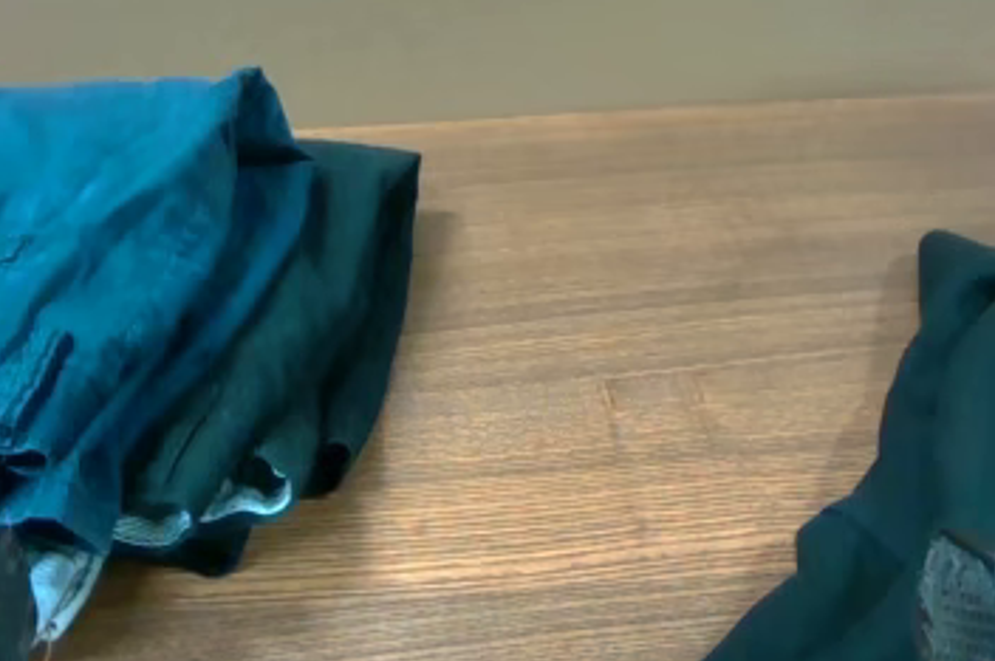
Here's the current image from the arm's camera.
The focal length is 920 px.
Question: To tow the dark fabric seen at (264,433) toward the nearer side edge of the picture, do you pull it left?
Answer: yes

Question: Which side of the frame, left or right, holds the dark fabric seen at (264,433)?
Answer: left

